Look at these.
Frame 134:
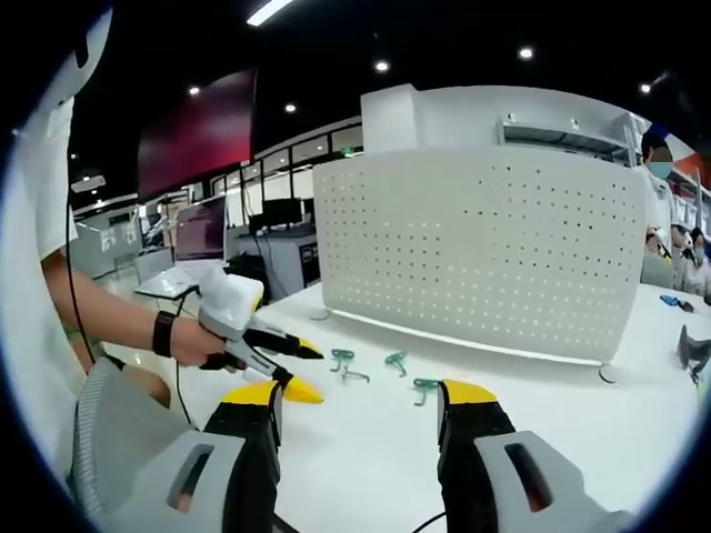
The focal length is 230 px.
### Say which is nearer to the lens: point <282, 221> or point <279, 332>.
point <279, 332>

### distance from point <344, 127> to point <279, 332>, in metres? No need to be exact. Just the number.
4.1

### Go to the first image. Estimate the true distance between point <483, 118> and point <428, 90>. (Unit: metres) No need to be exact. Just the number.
0.8

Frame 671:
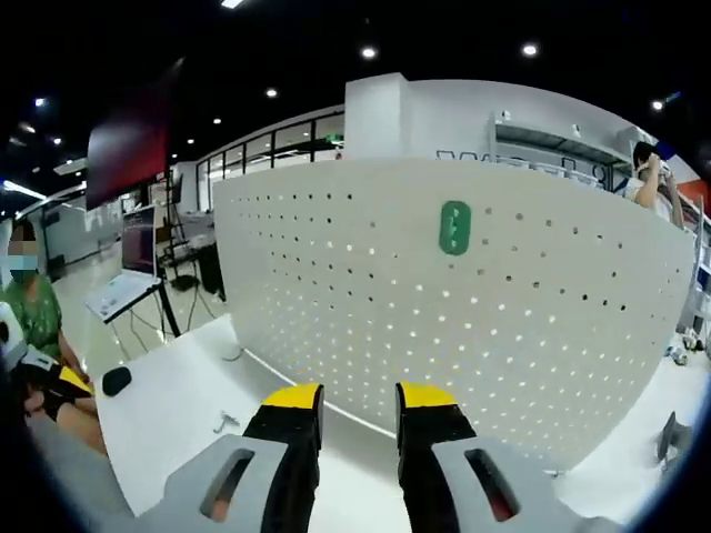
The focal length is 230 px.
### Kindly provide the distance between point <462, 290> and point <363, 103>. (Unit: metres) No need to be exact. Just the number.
2.8

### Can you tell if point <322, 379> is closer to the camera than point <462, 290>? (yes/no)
No

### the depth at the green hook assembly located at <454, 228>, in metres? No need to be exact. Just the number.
0.2

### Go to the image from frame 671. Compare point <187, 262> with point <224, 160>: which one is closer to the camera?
point <187, 262>

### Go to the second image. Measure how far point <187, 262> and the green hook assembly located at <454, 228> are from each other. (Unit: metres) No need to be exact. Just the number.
4.5

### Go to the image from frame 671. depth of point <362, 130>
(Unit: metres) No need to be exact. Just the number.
2.3

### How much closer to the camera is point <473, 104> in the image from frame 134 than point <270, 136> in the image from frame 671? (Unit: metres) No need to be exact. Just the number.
1.9

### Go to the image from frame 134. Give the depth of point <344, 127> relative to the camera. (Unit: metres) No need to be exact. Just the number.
3.5

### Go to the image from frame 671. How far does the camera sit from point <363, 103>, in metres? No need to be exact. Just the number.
2.2

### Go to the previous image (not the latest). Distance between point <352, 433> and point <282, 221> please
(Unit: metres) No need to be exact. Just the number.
3.0

